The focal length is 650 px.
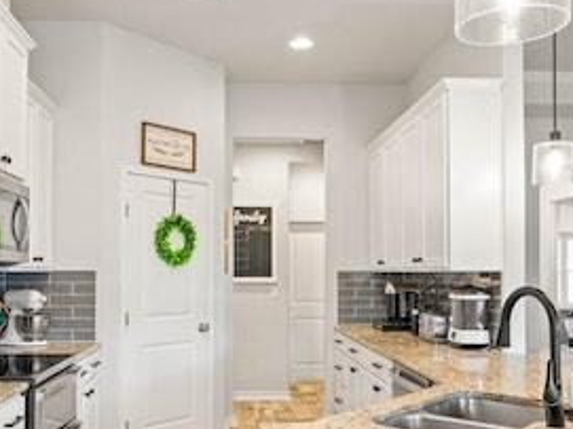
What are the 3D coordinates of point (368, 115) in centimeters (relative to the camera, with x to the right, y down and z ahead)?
(70, -83, 578)

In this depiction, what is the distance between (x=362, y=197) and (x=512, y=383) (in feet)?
11.2

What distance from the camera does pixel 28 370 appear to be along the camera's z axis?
2.63 meters

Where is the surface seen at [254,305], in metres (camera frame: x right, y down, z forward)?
(-0.36, 1.03, 7.08)

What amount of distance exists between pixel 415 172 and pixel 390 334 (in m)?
1.16

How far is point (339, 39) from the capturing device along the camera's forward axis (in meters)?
4.71

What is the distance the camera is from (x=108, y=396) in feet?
13.5

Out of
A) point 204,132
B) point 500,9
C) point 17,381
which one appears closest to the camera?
point 500,9

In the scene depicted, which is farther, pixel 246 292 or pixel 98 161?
pixel 246 292

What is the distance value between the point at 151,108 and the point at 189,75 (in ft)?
1.54

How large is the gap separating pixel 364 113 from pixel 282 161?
178cm

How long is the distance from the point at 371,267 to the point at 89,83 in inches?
105

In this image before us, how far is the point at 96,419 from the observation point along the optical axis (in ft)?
12.8

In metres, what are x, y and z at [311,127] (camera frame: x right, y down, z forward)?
(0.20, -0.72, 5.70)

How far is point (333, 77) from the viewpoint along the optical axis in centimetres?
556

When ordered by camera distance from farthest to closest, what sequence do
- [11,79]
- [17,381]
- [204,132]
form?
[204,132] → [11,79] → [17,381]

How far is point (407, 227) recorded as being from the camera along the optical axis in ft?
14.8

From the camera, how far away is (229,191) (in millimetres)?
5465

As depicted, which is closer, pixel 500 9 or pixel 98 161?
pixel 500 9

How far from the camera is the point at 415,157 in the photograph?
438 centimetres

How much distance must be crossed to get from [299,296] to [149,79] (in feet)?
11.8

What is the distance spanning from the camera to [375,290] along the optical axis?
18.3 feet

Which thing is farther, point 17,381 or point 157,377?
point 157,377
